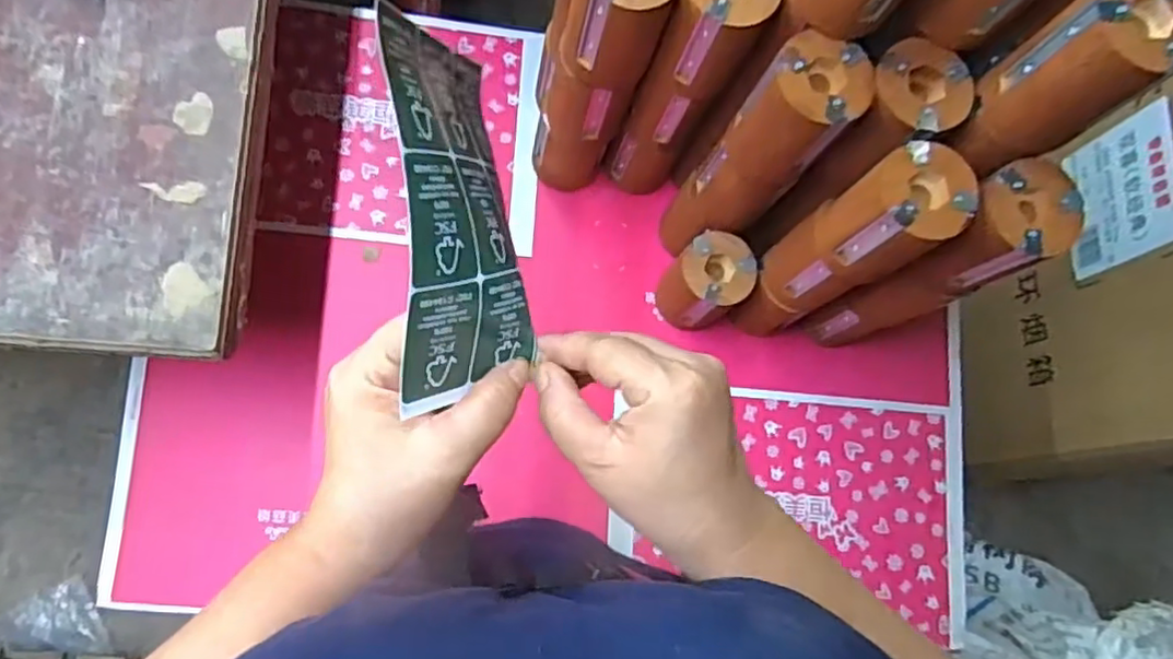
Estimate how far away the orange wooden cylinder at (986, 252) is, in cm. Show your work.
Edge pixels: (804, 324), (1082, 198)
Actual size ≈ 29.1 cm
Size in pixels = √((1082 - 804)² + (324 - 198)²) = 305 px
Focal length ≈ 710 px
Distance from the camera = focal length · actual size / size in pixels = 710 · 29.1 / 305 = 67.7 cm
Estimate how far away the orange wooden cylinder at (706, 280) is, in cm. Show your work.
Edge pixels: (666, 322), (745, 243)
Actual size ≈ 12.1 cm
Size in pixels = √((745 - 666)² + (322 - 243)²) = 112 px
Distance from the camera = focal length · actual size / size in pixels = 710 · 12.1 / 112 = 76.7 cm
